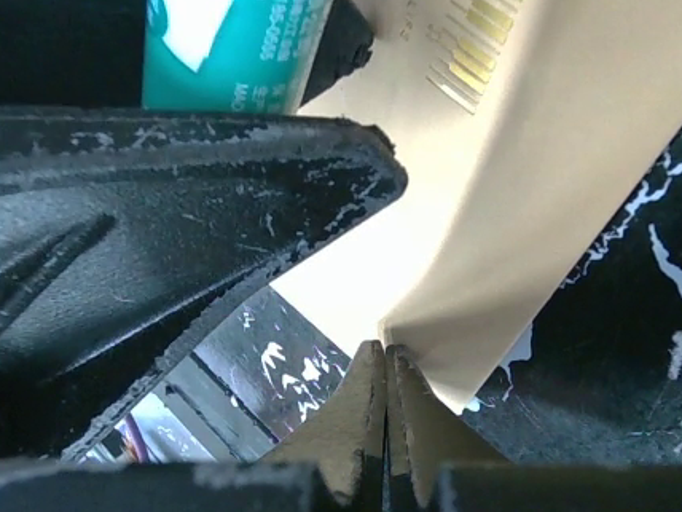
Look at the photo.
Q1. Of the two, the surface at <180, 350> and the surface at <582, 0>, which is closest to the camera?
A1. The surface at <582, 0>.

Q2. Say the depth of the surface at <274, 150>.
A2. 71 millimetres.

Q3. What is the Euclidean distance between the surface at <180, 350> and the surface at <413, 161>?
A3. 48 millimetres.

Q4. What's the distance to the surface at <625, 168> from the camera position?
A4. 77 millimetres.

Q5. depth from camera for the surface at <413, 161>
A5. 106 millimetres.

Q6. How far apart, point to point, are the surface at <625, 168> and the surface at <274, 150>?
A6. 44 millimetres.

